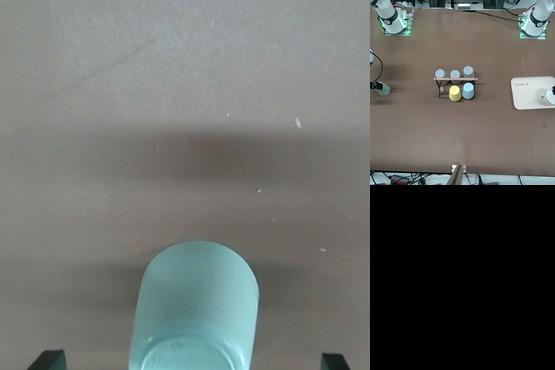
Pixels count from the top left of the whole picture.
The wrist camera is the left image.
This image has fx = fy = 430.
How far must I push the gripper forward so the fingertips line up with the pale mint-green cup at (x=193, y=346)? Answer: 0.025 m
